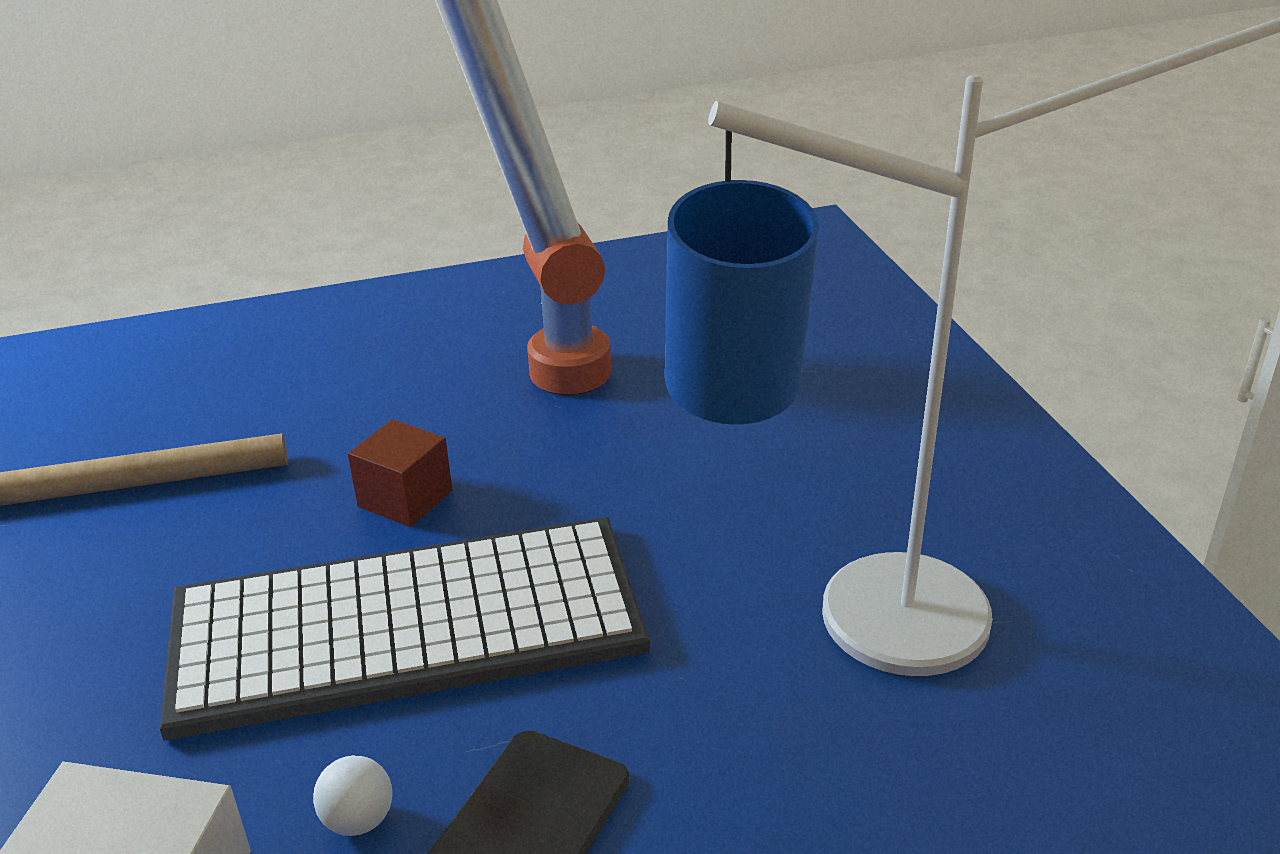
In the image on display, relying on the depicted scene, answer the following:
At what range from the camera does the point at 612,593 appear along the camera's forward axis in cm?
85.7

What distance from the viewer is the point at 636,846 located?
709 mm

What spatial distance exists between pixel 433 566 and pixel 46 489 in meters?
0.32

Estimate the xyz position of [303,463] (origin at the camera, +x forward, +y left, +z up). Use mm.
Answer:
(1009, 263, -29)

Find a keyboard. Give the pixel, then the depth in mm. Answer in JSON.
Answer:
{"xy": [396, 626], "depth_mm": 832}

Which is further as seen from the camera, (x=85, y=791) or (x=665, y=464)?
(x=665, y=464)

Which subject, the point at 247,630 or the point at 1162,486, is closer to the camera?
the point at 247,630

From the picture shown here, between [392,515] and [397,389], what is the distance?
17.9cm

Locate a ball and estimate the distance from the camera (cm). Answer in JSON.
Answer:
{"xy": [352, 795], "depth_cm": 69.5}

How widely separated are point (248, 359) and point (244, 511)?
222 mm

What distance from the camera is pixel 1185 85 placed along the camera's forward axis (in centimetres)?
379.6

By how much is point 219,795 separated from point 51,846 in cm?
8.3

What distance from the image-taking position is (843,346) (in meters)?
1.13

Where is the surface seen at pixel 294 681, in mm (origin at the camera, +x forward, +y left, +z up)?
(794, 213, -157)

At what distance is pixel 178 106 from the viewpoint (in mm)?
3462

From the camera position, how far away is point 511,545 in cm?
89.6

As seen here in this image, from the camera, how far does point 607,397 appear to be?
3.530ft

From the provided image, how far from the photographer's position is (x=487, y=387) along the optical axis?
1.09 m

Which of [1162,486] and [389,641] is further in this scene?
[1162,486]
